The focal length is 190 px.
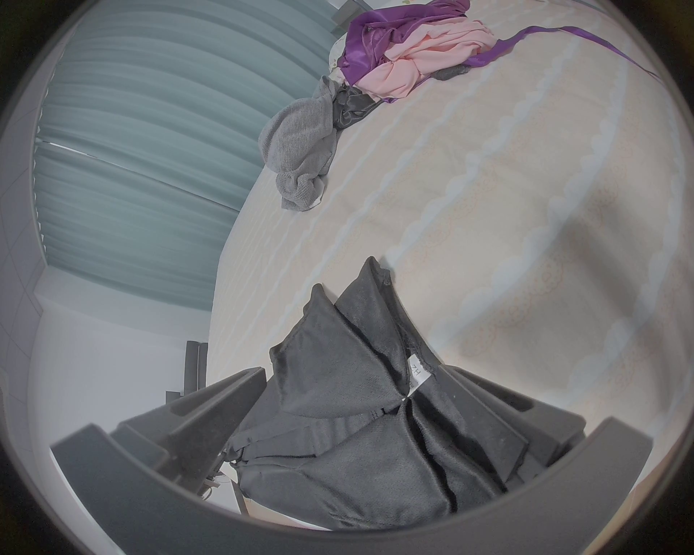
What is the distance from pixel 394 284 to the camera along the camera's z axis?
6.14 inches

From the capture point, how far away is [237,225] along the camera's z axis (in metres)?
1.018

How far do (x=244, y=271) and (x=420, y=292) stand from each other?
0.549 m

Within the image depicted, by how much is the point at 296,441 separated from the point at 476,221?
30.2 centimetres

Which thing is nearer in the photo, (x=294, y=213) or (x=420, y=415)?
(x=420, y=415)

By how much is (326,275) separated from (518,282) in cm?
18.8

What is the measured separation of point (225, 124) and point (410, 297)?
155.7 centimetres

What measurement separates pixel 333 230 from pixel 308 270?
0.065 m

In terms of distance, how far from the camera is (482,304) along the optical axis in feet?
0.339

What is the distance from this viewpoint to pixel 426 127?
0.543 feet

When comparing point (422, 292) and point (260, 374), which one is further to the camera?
point (422, 292)

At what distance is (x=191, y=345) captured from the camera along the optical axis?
1.782m

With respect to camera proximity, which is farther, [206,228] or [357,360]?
[206,228]

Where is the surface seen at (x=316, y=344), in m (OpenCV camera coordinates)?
(-0.033, 0.073, 0.199)

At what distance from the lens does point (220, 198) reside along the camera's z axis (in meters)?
1.272

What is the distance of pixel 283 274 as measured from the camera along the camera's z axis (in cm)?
31.6

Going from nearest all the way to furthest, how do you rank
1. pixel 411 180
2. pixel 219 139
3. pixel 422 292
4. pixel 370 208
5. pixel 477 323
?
1. pixel 477 323
2. pixel 422 292
3. pixel 411 180
4. pixel 370 208
5. pixel 219 139

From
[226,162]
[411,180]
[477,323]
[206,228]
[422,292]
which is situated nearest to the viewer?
[477,323]

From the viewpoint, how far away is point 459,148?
13.4 centimetres

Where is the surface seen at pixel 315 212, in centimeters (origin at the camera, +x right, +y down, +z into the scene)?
(-5.0, -10.4, 29.0)

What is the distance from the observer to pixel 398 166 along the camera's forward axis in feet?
0.606

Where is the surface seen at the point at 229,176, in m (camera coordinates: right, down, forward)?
(-0.891, -0.767, 1.178)

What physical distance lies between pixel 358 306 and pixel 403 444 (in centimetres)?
11.8
